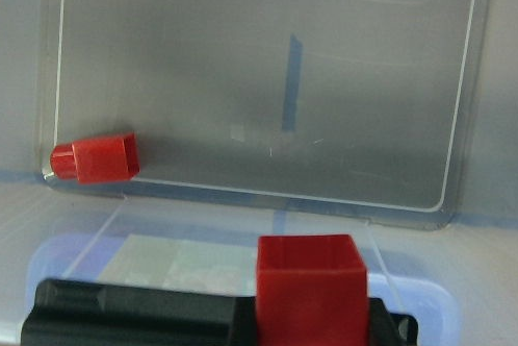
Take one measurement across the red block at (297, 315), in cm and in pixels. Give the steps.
Real size: about 3.2 cm
Edges: (256, 315), (367, 315)
Size in pixels = 367 - 256 = 111 px
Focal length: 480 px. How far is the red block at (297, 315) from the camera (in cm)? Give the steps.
Depth = focal length * real size / size in pixels = 480 * 3.2 / 111 = 13.8 cm
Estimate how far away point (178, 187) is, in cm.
38.0
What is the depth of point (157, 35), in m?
0.364
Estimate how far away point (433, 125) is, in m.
0.377
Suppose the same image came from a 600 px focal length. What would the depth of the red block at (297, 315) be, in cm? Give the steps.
Depth = focal length * real size / size in pixels = 600 * 3.2 / 111 = 17.3 cm
